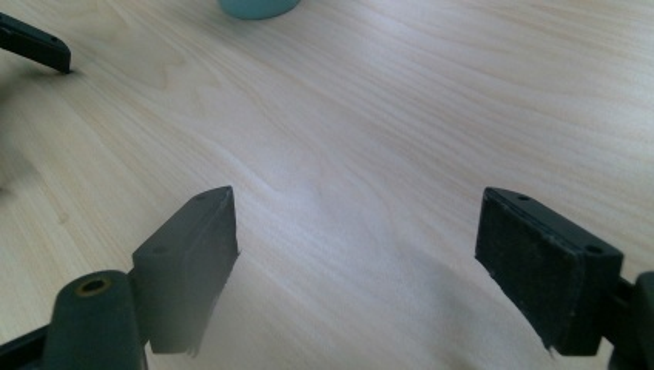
Which is the more distant of the surface at 650,131 and the surface at 178,292?
=> The surface at 650,131
Is the surface at 386,31 or is the surface at 440,290 the farther one from the camera?
=> The surface at 386,31
How far off is the surface at 417,56 from whoever took this picture?
=> 19.7 cm
What is the Euclidean distance between the surface at 650,131 and the surface at 178,292?
=> 20.3 cm
Give me the direct distance from the surface at 440,290 to the surface at 417,121.
=> 8.6 cm
Report the depth value at the surface at 417,121.
=> 17.3 cm
What's the depth of the surface at 472,108 in this frame?
=> 17.2 cm
What is the distance between the surface at 472,108 and the surface at 417,56, measured point to point?
=> 4.9 cm
